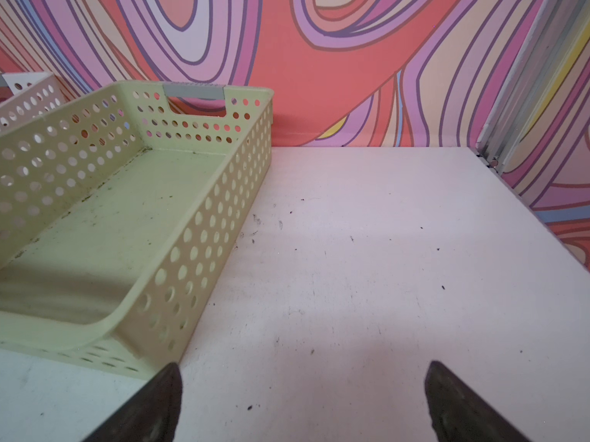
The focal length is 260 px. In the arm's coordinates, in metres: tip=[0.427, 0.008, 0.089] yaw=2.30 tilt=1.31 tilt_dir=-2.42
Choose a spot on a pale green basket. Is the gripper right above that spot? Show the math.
Pale green basket: pixel (98, 205)
Where the gripper would land: (297, 434)
Error right in the image ≈ -0.220 m
Error up in the image ≈ 0.195 m
Image right, in the arm's axes = (cos(yaw), sin(yaw)) = (cos(2.30), sin(2.30)) = (-0.666, 0.746)
Image up, in the arm's axes = (-sin(yaw), cos(yaw)) = (-0.746, -0.666)
Move = error right × image right + error up × image up = -0.220 × (-0.666, 0.746) + 0.195 × (-0.746, -0.666) = (0.001, -0.294) m
New position = tip + move = (0.427, 0.008) + (0.001, -0.294) = (0.428, -0.286) m
Distance to move = √(0.001² + (-0.294)²) = 0.294 m
Lined up (within 0.02 m)? 0.294 ≥ 0.02, so no
